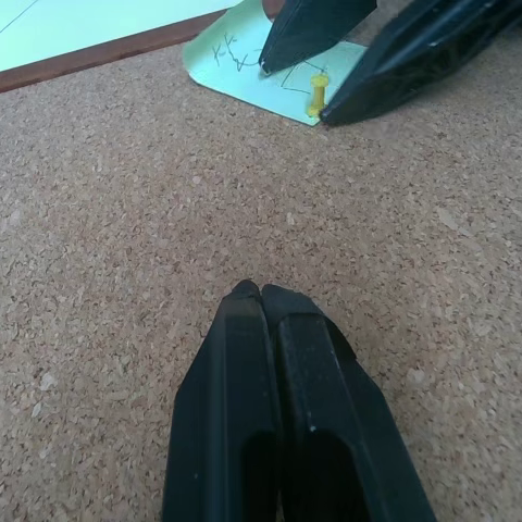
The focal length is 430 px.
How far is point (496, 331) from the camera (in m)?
0.093
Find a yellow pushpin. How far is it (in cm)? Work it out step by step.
Pixel: (319, 81)
Edges: (315, 117), (321, 74)
Span in the image = sqrt((321 - 315)^2 + (117 - 74)^2) = 43 px
Actual span ≈ 1.4 cm
Distance from the camera = focal length * actual span / span in the image = 430 * 1.4 / 43 = 14.0 cm
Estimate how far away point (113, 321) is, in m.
0.113
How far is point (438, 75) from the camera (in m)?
0.137
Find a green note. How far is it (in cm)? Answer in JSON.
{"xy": [220, 59], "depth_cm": 18.2}
